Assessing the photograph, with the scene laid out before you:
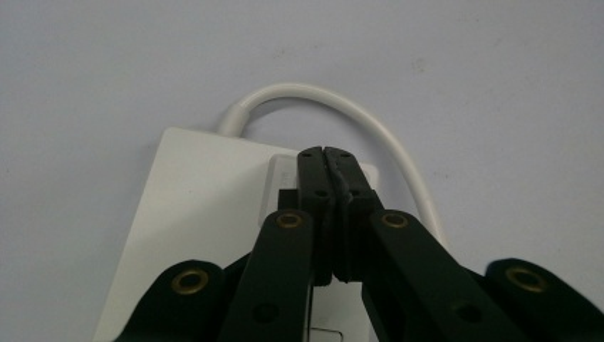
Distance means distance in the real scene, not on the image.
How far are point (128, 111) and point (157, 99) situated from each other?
14 millimetres

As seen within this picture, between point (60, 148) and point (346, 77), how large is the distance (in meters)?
0.138

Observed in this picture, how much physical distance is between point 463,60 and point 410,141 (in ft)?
0.217

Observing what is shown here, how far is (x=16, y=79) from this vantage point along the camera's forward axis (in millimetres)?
140

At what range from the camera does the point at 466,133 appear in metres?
0.162

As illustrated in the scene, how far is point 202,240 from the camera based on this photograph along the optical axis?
0.105 metres

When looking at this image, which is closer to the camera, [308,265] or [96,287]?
[308,265]

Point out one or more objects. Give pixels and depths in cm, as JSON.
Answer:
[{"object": "white power strip", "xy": [193, 214], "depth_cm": 10.7}]

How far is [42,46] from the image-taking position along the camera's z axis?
0.147m

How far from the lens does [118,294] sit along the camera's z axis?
96mm

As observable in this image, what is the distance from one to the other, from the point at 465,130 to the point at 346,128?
65 mm

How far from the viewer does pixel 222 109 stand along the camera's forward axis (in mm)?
149

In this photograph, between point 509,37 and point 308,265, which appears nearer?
point 308,265

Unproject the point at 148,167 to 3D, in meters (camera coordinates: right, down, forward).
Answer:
(-0.067, -0.002, 0.135)

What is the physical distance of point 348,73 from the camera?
16.5cm

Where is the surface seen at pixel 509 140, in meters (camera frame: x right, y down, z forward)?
(0.110, -0.017, 0.164)

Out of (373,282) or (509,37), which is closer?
(373,282)

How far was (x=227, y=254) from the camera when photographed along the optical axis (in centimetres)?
10.4
